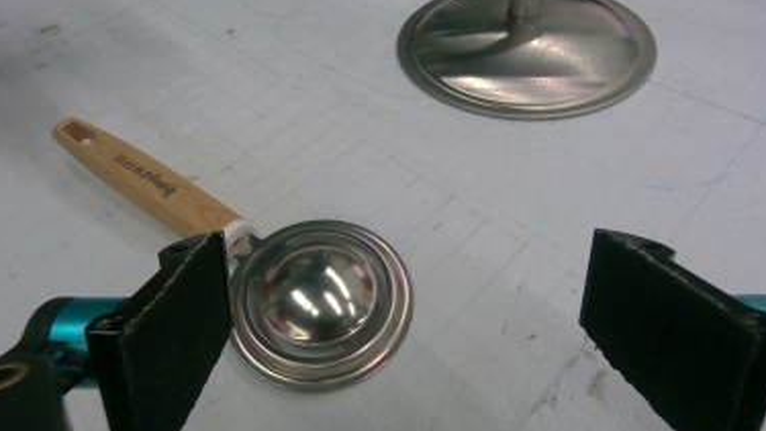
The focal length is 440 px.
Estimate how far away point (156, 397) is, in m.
0.07
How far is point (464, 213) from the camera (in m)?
0.19
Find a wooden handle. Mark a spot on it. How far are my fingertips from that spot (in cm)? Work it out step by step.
Where the fingertips would meet: at (393, 270), depth ≈ 11.2 cm
Wooden handle: at (135, 174), depth ≈ 19.6 cm
Forward = object depth - fingertip depth = 19.6 - 11.2 = 8.4 cm
Right of the fingertips ≈ -10.8 cm
Down from the fingertips ≈ -3.6 cm
Total distance = √(forward² + right² + down²) = √(8.4² + (-10.8)² + (-3.6)²) = 14.1 cm
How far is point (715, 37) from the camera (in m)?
0.24
